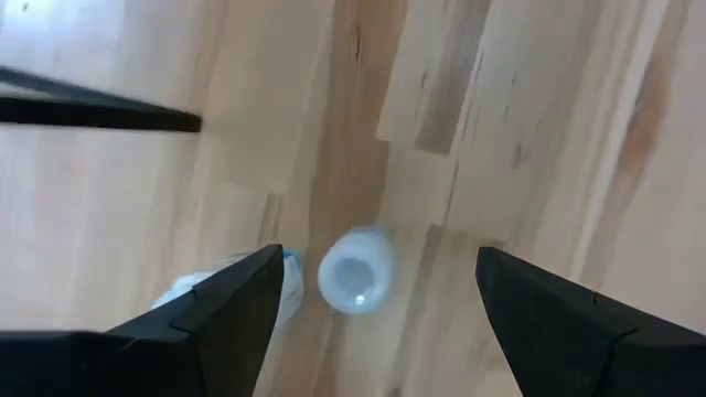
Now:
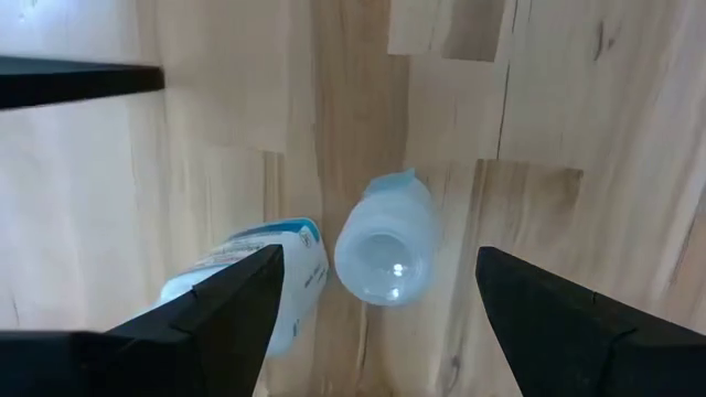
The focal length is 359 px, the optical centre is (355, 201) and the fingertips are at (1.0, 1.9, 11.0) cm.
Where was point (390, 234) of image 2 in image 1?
[364, 260]
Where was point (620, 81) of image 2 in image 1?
[530, 184]
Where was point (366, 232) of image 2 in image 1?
[347, 256]
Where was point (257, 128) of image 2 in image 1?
[266, 174]
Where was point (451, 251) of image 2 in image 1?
[404, 293]
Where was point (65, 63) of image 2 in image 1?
[116, 98]
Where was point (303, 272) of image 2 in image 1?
[289, 287]
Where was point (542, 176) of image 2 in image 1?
[476, 241]
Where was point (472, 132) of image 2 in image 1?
[429, 204]
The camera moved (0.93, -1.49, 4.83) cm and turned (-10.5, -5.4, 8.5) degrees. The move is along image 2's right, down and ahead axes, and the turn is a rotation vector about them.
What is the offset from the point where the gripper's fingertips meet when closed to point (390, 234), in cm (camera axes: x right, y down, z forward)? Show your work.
Match in image 1: (364, 260)
Lens distortion: small
Without the rotation = (364, 260) rotated by (10.5, 5.4, -8.5) degrees = (401, 190)
Shift in y = 190 − 234 = -44 px
Pixels from centre = 190 − 201 = -11 px
Depth = (focal length × move down − pixels from centre × move ahead) / shift = (359 × (-1.49) − (-11) × 4.83) / (-44) = (-534.91 − (-53.13)) / (-44) = -481.78 / (-44) = 10.9 cm
Right of the camera = (x − centre x) × depth / focal length = (390 − 355) × 10.9 / 359 = 1.1 cm
Down from the camera = (y − centre y) × depth / focal length = (234 − 201) × 10.9 / 359 = 1.0 cm
From the fingertips = (right, down, depth) − fingertips = (1.1, 1.0, 10.9) − (1.0, 1.9, 11.0) = (0.1, -0.9, -0.1) cm
If I closed now, would that point be between the fingertips? yes
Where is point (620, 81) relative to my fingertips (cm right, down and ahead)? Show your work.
Match in image 1: (530, 184)
Lens distortion: small
Without the rotation = (530, 184) rotated by (10.5, 5.4, -8.5) degrees = (571, 83)
Shift in x = 571 − 620 = -49 px
Pixels from centre = 571 − 355 = 216 px
Depth = (focal length × move right − pixels from centre × move ahead) / shift = (359 × 0.93 − 216 × 4.83) / (-49) = (333.87 − 1043.28) / (-49) = -709.41 / (-49) = 14.5 cm
Right of the camera ≈ 10.9 cm
Down from the camera ≈ -4.9 cm
From the fingertips = (right, down, depth) − fingertips = (10.9, -4.9, 14.5) − (1.0, 1.9, 11.0) = (9.9, -6.8, 3.5) cm
If I closed now, would that point be between the fingertips? no
